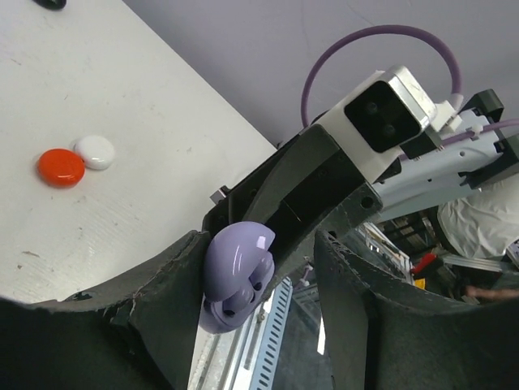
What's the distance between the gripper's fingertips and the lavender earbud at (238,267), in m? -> 0.026 m.
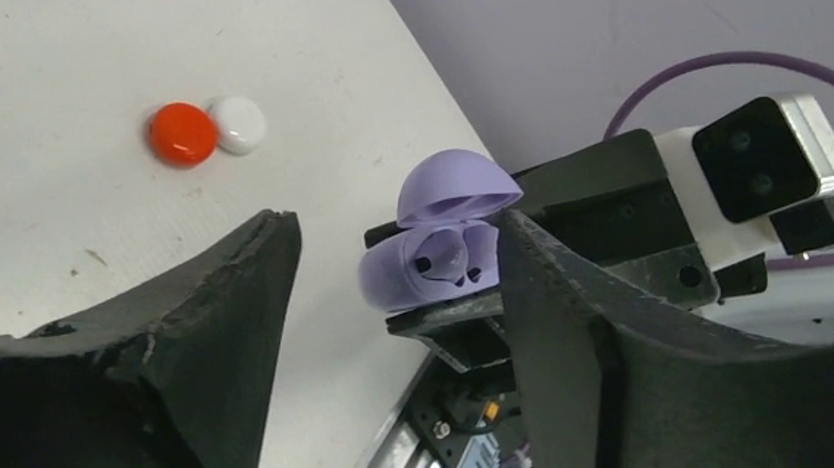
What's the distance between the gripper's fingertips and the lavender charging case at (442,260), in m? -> 0.017 m.
